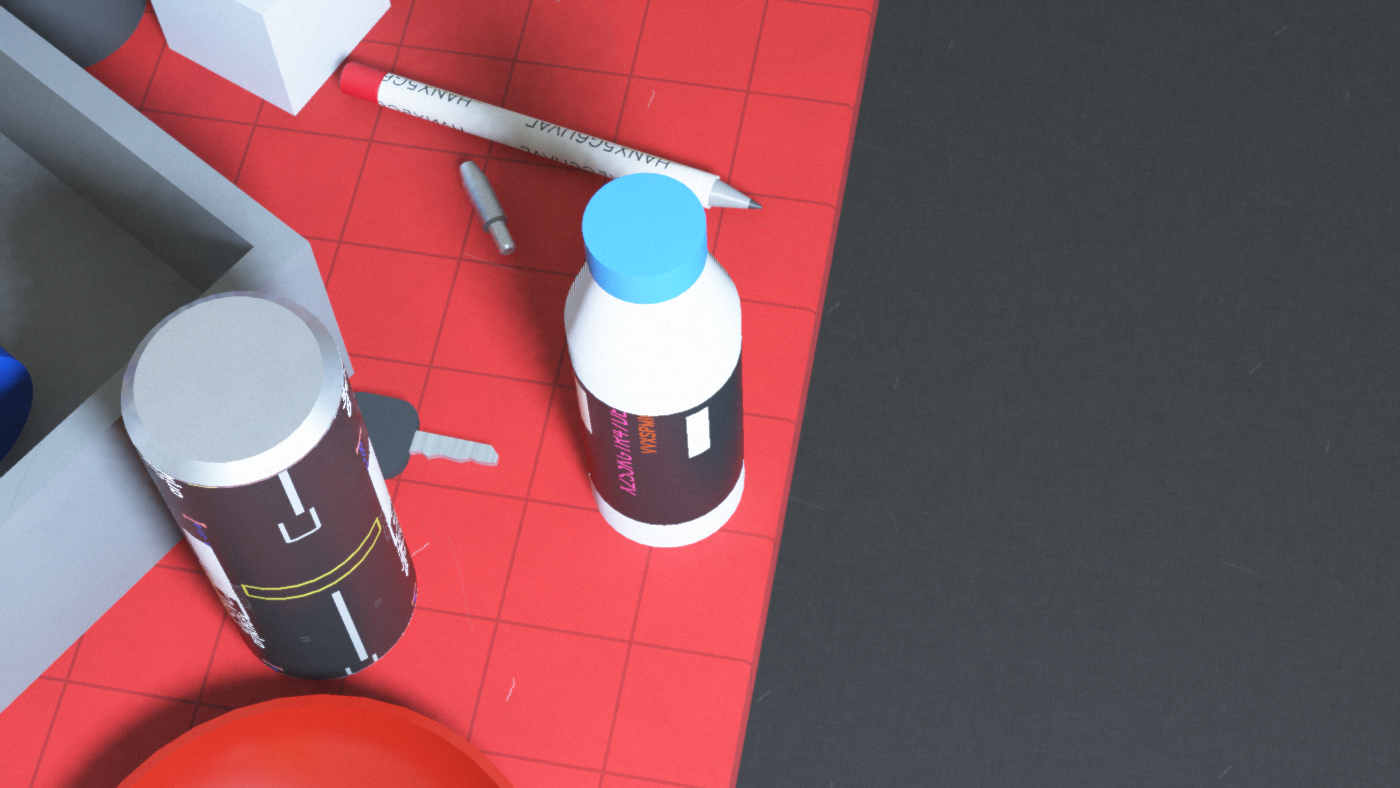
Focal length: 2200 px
Query: What distance is the can at pixel column 273, row 480 from the camera at? Use millimeters. Number only.
Result: 515
Query: depth from camera for the bottle at pixel column 657, row 364
Use millimeters. Number only.
Result: 553
Query: Who is nearer to the camera, the plug at pixel column 486, row 206 or the point at column 947, row 281?
Result: plug at pixel column 486, row 206
Query: depth of the point at column 109, row 364
Use millimeters. Number only.
Result: 674
Query: the pen at pixel column 529, row 133 vs the point at column 351, row 410, which is further away
Result: pen at pixel column 529, row 133
